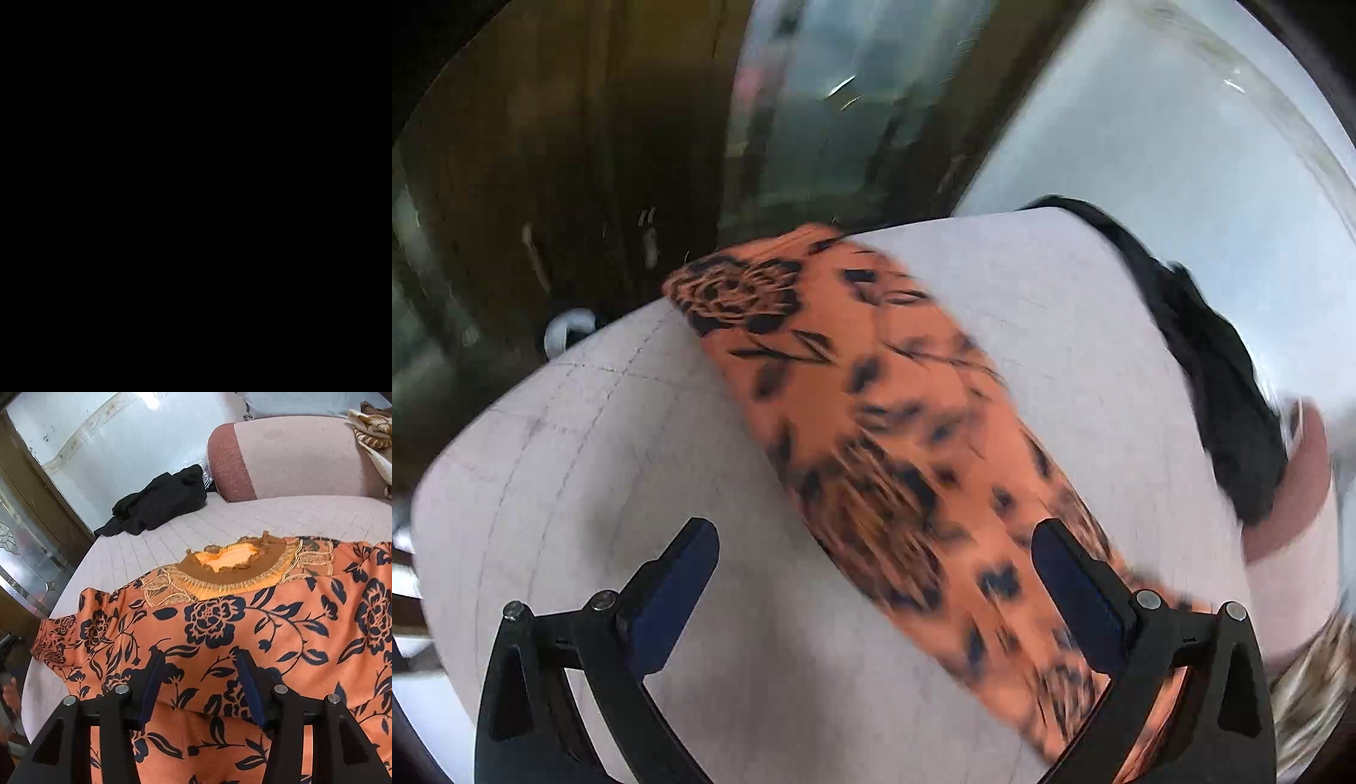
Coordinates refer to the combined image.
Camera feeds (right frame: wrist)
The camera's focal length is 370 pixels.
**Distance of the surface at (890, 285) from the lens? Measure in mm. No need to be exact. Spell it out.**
one hundred ninety-nine millimetres

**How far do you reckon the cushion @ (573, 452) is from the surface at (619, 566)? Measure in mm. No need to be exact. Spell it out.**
fifty-six millimetres

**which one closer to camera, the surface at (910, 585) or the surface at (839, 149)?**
the surface at (910, 585)

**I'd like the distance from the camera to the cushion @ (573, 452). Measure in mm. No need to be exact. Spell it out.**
one hundred twenty-seven millimetres

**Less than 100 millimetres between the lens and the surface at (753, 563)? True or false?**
false

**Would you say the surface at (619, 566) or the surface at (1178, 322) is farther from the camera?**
the surface at (1178, 322)

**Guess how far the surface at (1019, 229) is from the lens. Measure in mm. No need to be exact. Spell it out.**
three hundred twenty-five millimetres

